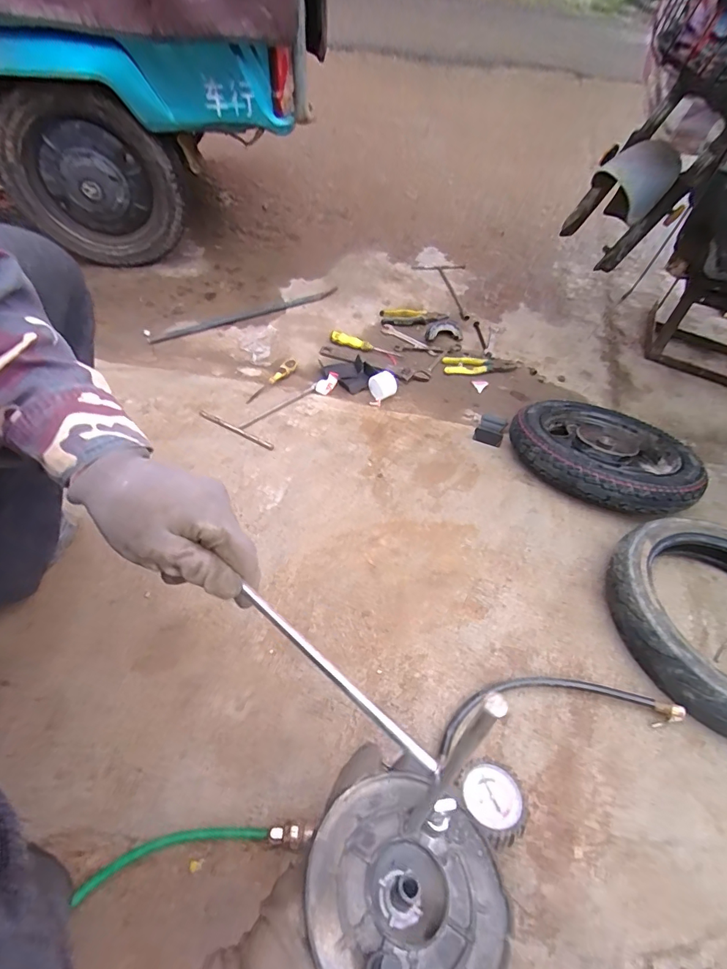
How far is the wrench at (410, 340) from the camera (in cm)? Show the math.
Edges: (381, 327), (436, 355)
Physical size across the line of sight: about 17.0 cm
Apparent size = sqrt((436 - 381)^2 + (355 - 327)^2) = 62 px
Focal length: about 440 px
Depth = focal length * physical size / apparent size = 440 * 17.0 / 62 = 120.6 cm
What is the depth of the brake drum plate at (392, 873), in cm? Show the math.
Edges: (303, 908), (510, 908)
Physical size across the line of sight: about 13.4 cm
Apparent size = 510 - 303 = 207 px
Depth = focal length * physical size / apparent size = 440 * 13.4 / 207 = 28.5 cm
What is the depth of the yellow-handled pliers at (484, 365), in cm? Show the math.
Edges: (442, 364), (518, 365)
Physical size across the line of sight: about 20.1 cm
Apparent size = sqrt((518 - 442)^2 + (365 - 364)^2) = 76 px
Depth = focal length * physical size / apparent size = 440 * 20.1 / 76 = 116.4 cm
